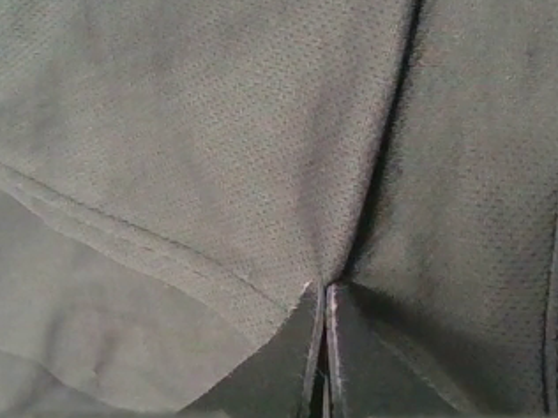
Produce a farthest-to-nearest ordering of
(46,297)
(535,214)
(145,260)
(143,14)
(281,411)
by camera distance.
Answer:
(46,297) → (145,260) → (143,14) → (535,214) → (281,411)

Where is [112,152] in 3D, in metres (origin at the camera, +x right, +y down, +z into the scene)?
(-0.045, -0.015, 0.191)

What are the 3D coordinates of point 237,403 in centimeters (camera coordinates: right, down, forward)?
(-0.5, 2.3, 8.4)

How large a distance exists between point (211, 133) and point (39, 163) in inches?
2.87

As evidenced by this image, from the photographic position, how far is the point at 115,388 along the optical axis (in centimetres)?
24.7

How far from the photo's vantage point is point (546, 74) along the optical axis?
11.0 cm

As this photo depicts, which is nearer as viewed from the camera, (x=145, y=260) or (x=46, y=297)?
(x=145, y=260)

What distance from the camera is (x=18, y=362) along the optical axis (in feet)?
0.943

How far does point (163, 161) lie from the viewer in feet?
0.587

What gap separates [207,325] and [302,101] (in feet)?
0.277

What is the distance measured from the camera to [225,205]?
169 millimetres

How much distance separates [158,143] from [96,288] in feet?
0.237

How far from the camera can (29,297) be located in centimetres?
26.0

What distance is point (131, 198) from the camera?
0.635ft

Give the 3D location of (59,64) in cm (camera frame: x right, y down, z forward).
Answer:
(-5.8, -3.8, 18.8)

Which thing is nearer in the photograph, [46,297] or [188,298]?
[188,298]

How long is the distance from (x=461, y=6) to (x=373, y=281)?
0.060m

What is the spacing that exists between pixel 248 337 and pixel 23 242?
0.105 metres

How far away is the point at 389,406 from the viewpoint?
8.2cm

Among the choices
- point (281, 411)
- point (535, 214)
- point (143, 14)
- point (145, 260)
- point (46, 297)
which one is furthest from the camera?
point (46, 297)

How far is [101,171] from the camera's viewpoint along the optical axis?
0.646 ft

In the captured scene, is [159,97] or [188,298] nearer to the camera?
[159,97]

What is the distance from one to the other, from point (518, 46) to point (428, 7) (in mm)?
19
